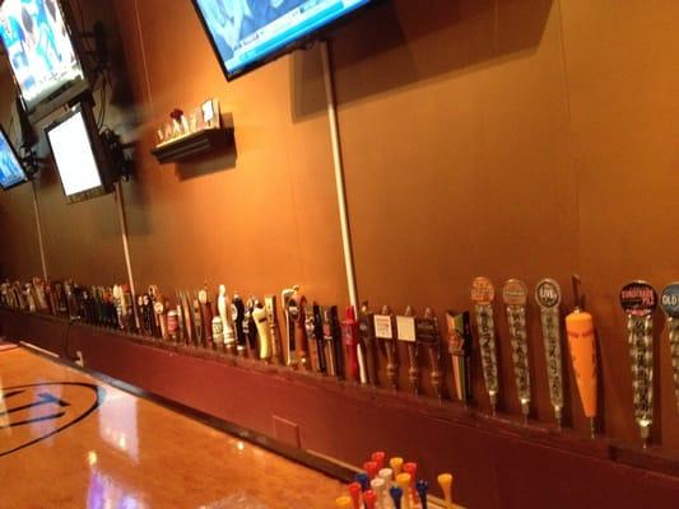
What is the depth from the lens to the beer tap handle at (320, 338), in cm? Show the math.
Edge pixels: (316, 303), (322, 373)
Real size across the line of sight ~ 19.1 cm
Size in the image = sqrt((322 - 316)**2 + (373 - 303)**2) = 70 px
Focal length ~ 620 px
Depth = focal length * real size / size in the image = 620 * 19.1 / 70 = 169.2 cm
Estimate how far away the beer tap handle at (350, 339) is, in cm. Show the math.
Edge pixels: (348, 306), (354, 381)
Real size across the line of sight ~ 19.1 cm
Size in the image = sqrt((354 - 348)**2 + (381 - 306)**2) = 75 px
Depth = focal length * real size / size in the image = 620 * 19.1 / 75 = 157.9 cm
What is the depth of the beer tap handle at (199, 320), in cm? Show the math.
Edge pixels: (196, 294), (203, 345)
Real size across the line of sight ~ 18.7 cm
Size in the image = sqrt((203 - 196)**2 + (345 - 294)**2) = 51 px
Depth = focal length * real size / size in the image = 620 * 18.7 / 51 = 227.3 cm
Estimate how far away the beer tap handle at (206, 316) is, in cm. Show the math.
Edge pixels: (202, 287), (211, 345)
Real size across the line of sight ~ 21.0 cm
Size in the image = sqrt((211 - 202)**2 + (345 - 287)**2) = 59 px
Depth = focal length * real size / size in the image = 620 * 21.0 / 59 = 220.7 cm
